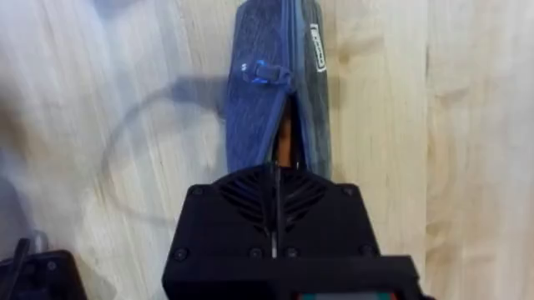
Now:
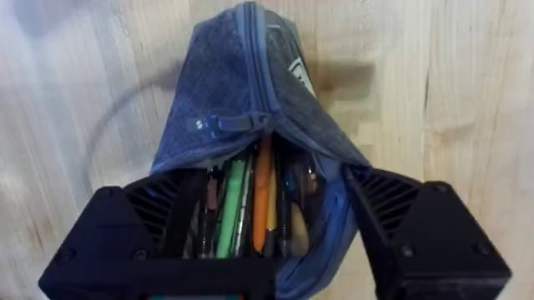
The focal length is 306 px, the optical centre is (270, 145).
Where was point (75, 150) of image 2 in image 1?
[136, 114]
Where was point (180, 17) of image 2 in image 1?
[225, 1]
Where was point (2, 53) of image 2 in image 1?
[81, 33]
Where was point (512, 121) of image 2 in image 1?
[500, 85]
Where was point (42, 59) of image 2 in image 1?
[112, 37]
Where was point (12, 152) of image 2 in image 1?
[83, 116]
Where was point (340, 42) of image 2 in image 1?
[354, 20]
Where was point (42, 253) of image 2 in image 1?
[103, 207]
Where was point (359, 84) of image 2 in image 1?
[371, 55]
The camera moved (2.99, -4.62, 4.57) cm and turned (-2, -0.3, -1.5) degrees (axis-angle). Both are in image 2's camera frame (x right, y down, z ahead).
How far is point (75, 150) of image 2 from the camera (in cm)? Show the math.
Match in image 1: (136, 114)
Lens distortion: small
With the camera's turn undone = (136, 114) rotated by (2, 0.3, 1.5) degrees = (138, 100)
Disparity in x = 138 - 75 = 63 px
Pixels from centre = 138 - 270 = -132 px
Depth = (focal length * move right - pixels from centre * move ahead) / disparity = (306 * 2.99 - (-132) * 4.57) / 63 = (914.94 - (-603.24)) / 63 = 1518.18 / 63 = 24.1 cm
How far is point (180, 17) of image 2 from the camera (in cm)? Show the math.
Match in image 1: (225, 1)
Lens distortion: small
With the camera's turn undone = (225, 1) rotated by (2, 0.3, 1.5) degrees = (230, -13)
Disparity in x = 230 - 180 = 50 px
Pixels from centre = 230 - 270 = -40 px
Depth = (focal length * move right - pixels from centre * move ahead) / disparity = (306 * 2.99 - (-40) * 4.57) / 50 = (914.94 - (-182.8)) / 50 = 1097.74 / 50 = 22.0 cm
